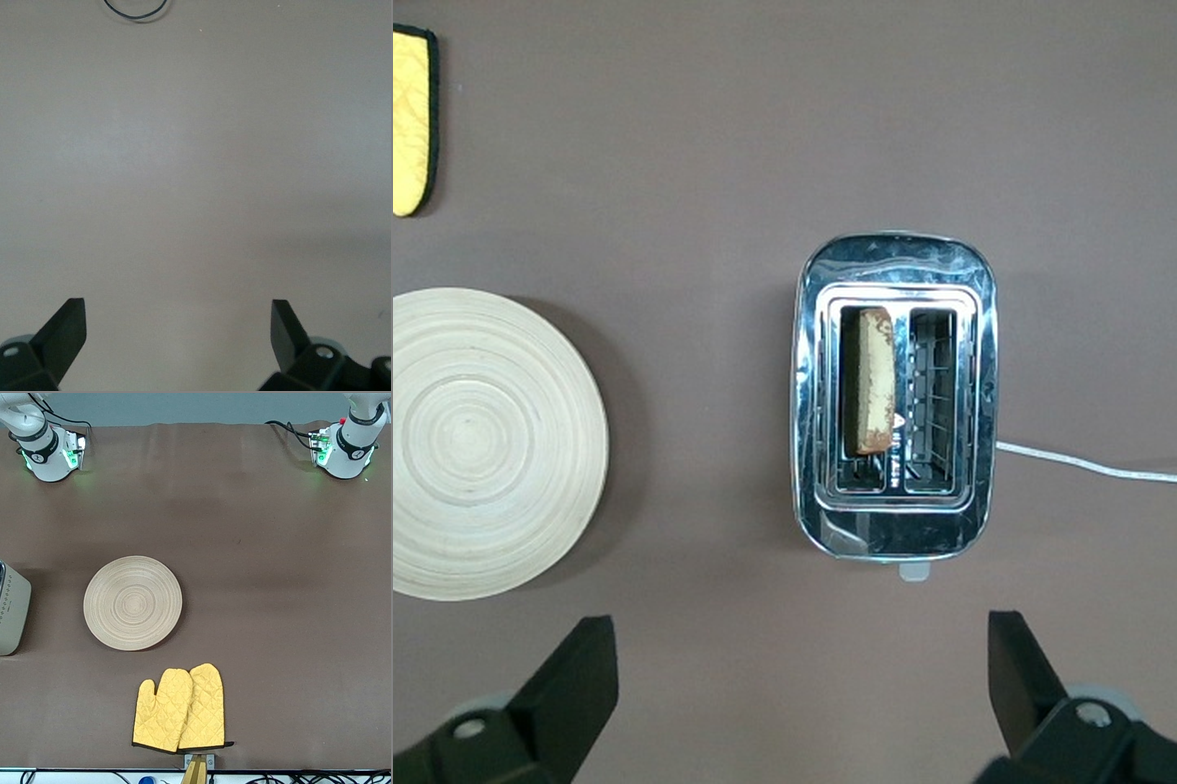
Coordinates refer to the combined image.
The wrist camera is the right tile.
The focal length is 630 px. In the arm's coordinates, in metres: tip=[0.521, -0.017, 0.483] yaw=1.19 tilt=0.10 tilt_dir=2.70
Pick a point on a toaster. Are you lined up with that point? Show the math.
Toaster: at (893, 398)
Where the gripper would land: (824, 465)
Error right in the picture ≈ 0.050 m
Error up in the picture ≈ 0.051 m
Picture right, in the arm's axes = (cos(yaw), sin(yaw)) = (cos(1.19), sin(1.19)) = (0.372, 0.928)
Picture up, in the arm's axes = (-sin(yaw), cos(yaw)) = (-0.928, 0.372)
Move = error right × picture right + error up × picture up = 0.050 × (0.372, 0.928) + 0.051 × (-0.928, 0.372) = (-0.029, 0.065) m
New position = tip + move = (0.521, -0.017) + (-0.029, 0.065) = (0.492, 0.048) m
Distance to move = √((-0.029)² + 0.065²) = 0.071 m
Lined up (within 0.02 m)? 0.071 ≥ 0.02, so no
